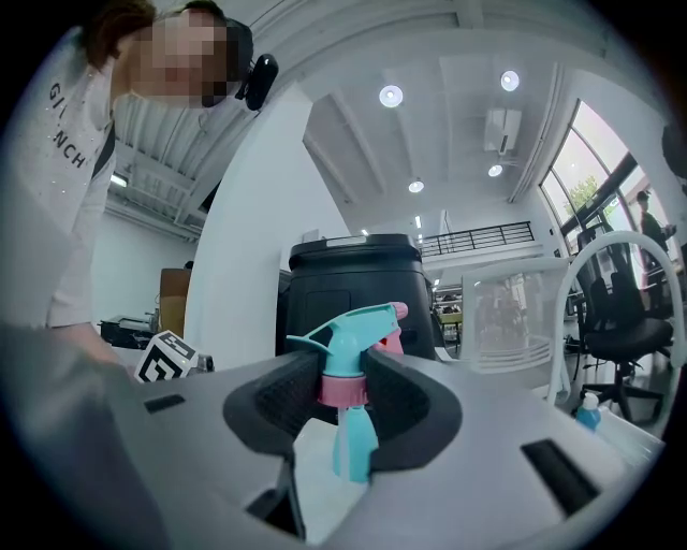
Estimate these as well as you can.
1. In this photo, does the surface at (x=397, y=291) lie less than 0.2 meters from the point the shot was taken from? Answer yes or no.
No
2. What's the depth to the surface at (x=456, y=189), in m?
That's 4.541 meters.
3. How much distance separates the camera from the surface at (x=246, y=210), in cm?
It's about 44.9 centimeters away.
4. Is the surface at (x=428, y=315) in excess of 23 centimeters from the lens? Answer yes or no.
Yes
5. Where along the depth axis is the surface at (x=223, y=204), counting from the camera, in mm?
The surface at (x=223, y=204) sits about 407 millimeters away.
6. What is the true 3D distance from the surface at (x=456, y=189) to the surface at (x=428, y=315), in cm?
About 619.3 centimeters apart.
